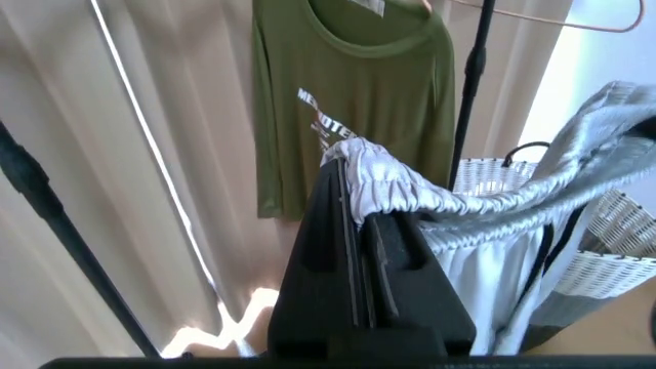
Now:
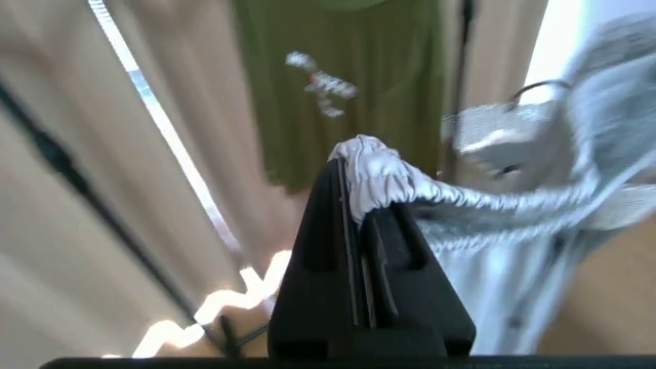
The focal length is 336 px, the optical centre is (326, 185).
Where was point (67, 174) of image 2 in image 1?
[41, 194]
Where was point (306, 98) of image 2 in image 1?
[312, 135]
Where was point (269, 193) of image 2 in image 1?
[258, 225]
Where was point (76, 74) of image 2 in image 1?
[68, 83]
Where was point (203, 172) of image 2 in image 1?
[190, 199]
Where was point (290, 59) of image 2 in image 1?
[300, 94]
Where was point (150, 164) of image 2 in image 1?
[134, 185]
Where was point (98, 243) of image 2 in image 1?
[63, 264]
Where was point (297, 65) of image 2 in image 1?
[306, 100]
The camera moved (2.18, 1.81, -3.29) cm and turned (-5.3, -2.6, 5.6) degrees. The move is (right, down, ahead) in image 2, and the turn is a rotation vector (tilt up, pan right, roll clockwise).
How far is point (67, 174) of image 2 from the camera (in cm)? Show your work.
Same point in image 1: (41, 194)
Lens distortion: small
Corrected for the turn = (41, 194) rotated by (5.3, 2.6, -5.6) degrees = (67, 189)
Shift in y = 189 - 174 = 15 px
Pixels from centre = 189 - 185 = 4 px
Depth = (focal length · move down - pixels from centre · move ahead) / shift = (336 · 1.81 - 4 · (-3.29)) / 15 = (608.16 - (-13.16)) / 15 = 621.32 / 15 = 41.4 cm
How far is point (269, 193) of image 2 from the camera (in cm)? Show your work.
Same point in image 1: (258, 225)
Lens distortion: small
Corrected for the turn = (258, 225) rotated by (5.3, 2.6, -5.6) degrees = (277, 199)
Shift in x = 277 - 269 = 8 px, too small to triangulate
Depth by eye ≈ 94.0 cm
